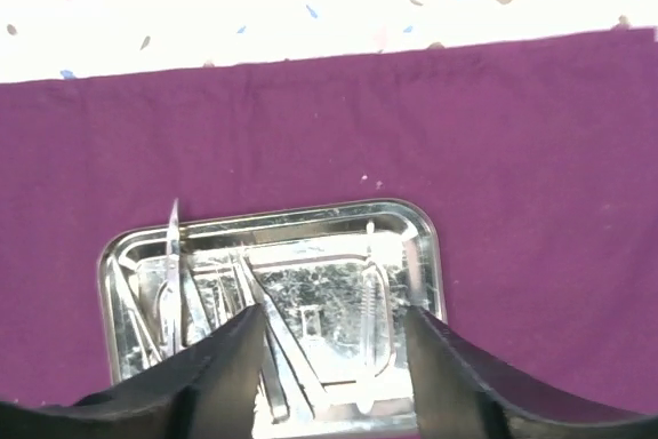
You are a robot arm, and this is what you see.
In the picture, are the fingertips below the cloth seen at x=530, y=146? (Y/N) Y.
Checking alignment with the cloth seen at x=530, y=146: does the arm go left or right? Right.
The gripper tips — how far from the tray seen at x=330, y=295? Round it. 7 inches.
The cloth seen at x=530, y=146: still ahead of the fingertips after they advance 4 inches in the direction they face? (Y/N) Y.
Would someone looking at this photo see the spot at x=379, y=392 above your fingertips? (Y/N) N.
